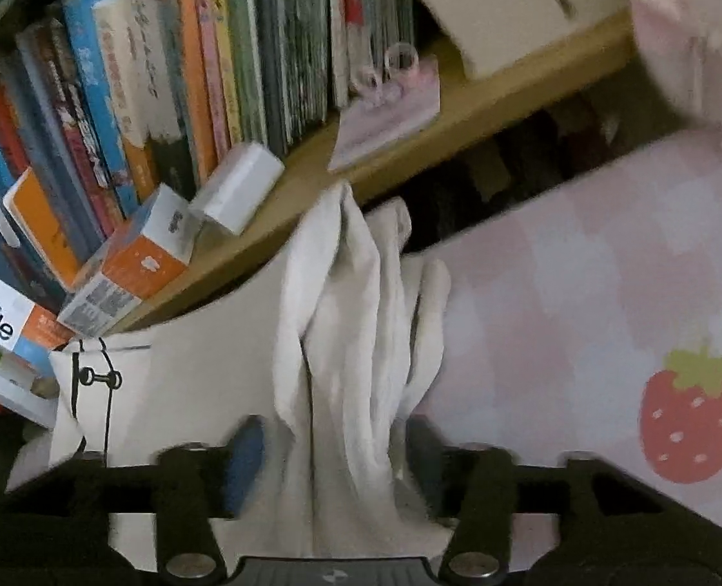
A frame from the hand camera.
The camera is separated from point (4, 136) by 270 mm.
The z-distance from the camera to the pink checked cloth at (606, 295) is 153 mm.
The camera sees the strawberry at (696, 417) at a depth of 112 mm.
The white garment at (348, 346) is at a depth of 149 mm.
The depth of point (535, 444) is 143 mm.
Comparing how far point (322, 518) and point (187, 240) are from the camera, the farther is point (187, 240).
Comparing point (677, 316) and point (218, 6), the smaller distance from the camera belongs to point (677, 316).
Point (331, 422) sits 140 mm from the camera.
